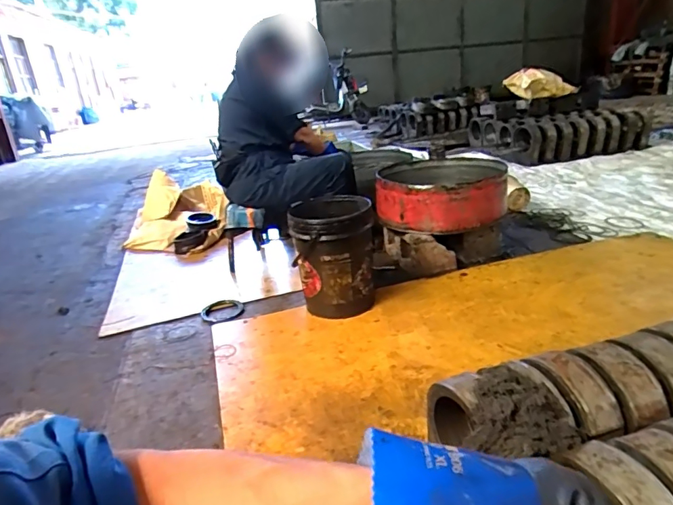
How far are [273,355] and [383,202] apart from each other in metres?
0.86

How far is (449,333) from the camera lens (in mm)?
1582

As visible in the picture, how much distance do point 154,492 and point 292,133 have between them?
205.3 centimetres

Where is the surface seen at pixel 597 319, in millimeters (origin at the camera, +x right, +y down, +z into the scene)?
(883, 227, 1587)

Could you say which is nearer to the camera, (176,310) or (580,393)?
(580,393)

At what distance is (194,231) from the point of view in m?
2.87

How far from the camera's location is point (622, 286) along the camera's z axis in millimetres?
1775

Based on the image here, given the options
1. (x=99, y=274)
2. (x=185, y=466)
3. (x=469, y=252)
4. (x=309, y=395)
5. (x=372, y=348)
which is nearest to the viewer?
(x=185, y=466)

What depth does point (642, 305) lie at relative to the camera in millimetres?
1646

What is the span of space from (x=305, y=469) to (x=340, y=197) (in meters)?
1.56

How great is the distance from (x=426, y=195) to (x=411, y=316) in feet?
1.66

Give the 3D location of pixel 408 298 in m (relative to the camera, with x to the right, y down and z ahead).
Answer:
(0.283, 0.180, 1.839)

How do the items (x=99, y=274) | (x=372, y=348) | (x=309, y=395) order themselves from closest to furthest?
(x=309, y=395) < (x=372, y=348) < (x=99, y=274)

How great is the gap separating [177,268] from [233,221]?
1.600 ft

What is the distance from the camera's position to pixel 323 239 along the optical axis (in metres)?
1.61

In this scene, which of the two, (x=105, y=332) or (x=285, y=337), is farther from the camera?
(x=105, y=332)

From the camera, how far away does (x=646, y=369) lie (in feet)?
3.07

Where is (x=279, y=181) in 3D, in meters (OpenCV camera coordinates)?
(-0.259, -0.322, 2.126)

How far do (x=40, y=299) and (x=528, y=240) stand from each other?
247.4 centimetres

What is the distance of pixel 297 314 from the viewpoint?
1.87 metres

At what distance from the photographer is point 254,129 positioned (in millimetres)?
2133

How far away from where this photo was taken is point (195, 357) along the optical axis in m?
1.61

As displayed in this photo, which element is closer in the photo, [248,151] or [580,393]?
[580,393]
